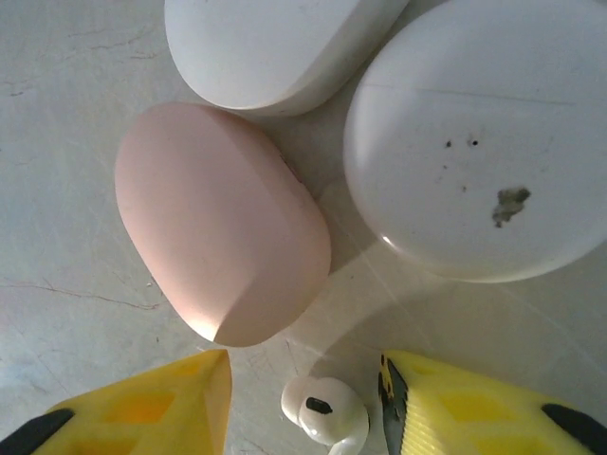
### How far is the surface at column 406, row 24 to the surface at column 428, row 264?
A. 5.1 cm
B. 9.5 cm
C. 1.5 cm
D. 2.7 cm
A

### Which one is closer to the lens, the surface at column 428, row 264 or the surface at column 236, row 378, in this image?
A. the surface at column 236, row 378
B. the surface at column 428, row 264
B

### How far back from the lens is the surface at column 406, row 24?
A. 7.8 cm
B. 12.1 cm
A

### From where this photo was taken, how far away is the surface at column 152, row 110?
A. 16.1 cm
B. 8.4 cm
B

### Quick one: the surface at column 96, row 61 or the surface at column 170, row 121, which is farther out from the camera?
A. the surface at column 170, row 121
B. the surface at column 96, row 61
B

